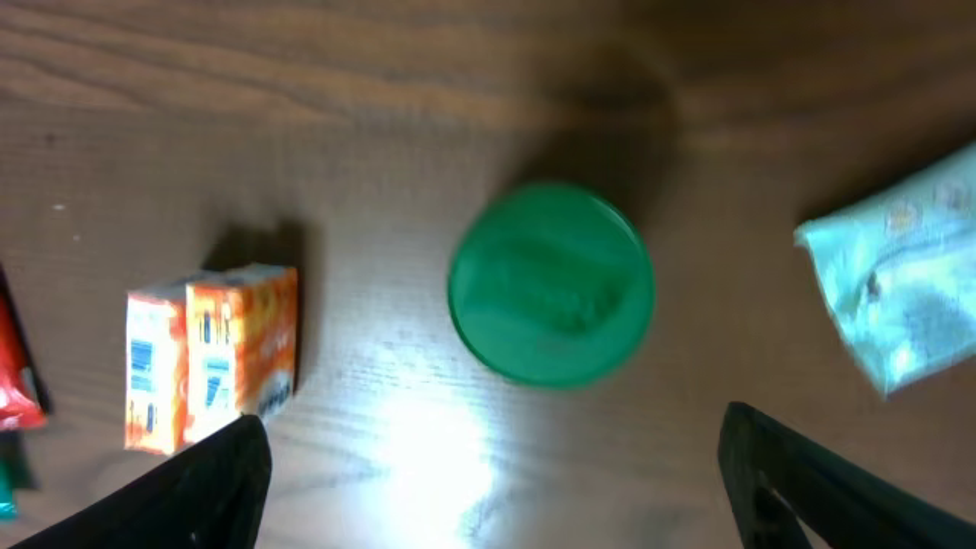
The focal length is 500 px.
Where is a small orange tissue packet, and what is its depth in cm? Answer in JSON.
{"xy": [241, 304], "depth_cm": 20.6}
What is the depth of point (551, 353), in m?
0.16
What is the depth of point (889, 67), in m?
0.20
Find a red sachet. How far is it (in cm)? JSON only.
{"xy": [22, 414], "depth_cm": 27.8}
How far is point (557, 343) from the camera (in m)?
0.16
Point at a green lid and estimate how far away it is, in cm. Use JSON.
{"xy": [551, 284], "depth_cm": 15.5}
